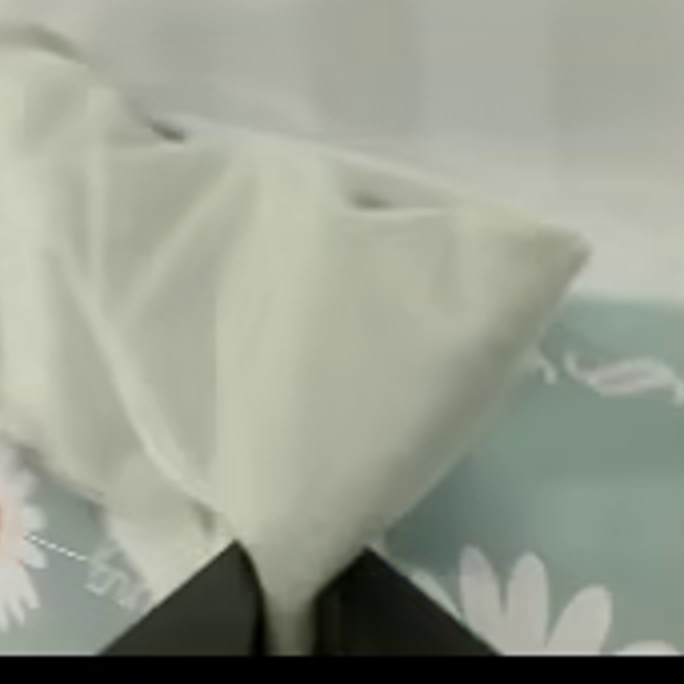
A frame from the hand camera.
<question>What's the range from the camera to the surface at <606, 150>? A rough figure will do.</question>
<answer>The depth is 22 centimeters.</answer>
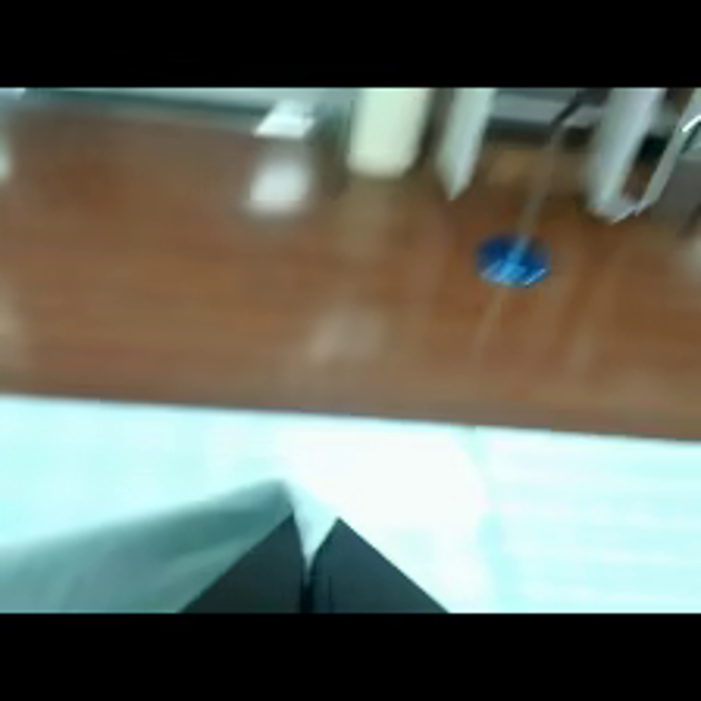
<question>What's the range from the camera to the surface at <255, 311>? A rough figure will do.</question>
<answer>The depth is 91 centimeters.</answer>
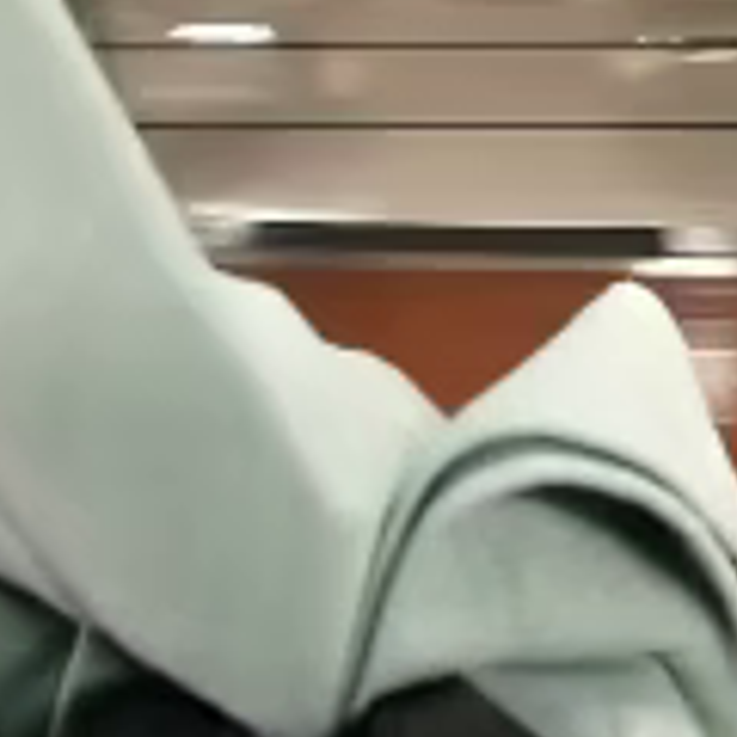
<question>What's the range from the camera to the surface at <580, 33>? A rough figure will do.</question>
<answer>The depth is 259 centimeters.</answer>
